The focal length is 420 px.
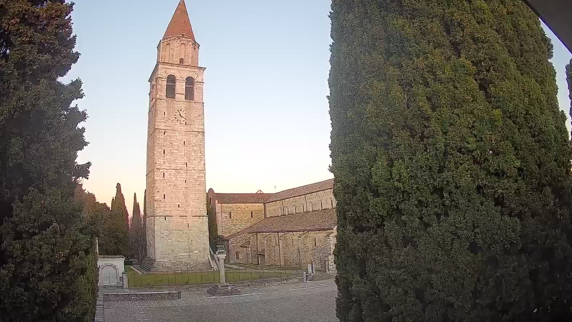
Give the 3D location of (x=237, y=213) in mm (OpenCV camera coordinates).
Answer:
(-5945, 6417, 51311)

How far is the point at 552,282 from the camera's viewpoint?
5534 millimetres

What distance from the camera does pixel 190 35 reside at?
37.5m

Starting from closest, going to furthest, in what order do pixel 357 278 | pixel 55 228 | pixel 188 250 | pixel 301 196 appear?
pixel 55 228
pixel 357 278
pixel 188 250
pixel 301 196

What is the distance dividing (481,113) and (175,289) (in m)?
22.1

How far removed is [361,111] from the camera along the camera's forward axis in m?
6.39

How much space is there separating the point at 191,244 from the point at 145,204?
9.71 metres

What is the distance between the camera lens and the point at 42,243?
16.7 feet

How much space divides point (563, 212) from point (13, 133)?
717 cm

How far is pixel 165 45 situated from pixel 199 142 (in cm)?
902

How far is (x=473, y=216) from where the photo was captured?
5471mm

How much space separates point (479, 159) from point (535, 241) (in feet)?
4.05

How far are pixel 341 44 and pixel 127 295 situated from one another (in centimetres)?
1871

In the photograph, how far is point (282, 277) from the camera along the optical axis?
28.4 m

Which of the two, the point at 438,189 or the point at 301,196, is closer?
the point at 438,189

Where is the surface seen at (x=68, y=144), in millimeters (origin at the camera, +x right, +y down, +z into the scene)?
(-2947, -225, 5704)

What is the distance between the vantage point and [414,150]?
5.87 m

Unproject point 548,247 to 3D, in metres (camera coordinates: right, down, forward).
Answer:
(3.40, 1.12, 5.49)

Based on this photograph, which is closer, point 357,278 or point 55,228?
point 55,228

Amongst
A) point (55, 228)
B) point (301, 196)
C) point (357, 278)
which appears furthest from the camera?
point (301, 196)

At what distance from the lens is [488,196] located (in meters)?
5.56

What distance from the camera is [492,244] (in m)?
5.40

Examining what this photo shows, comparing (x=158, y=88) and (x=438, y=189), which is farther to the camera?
(x=158, y=88)
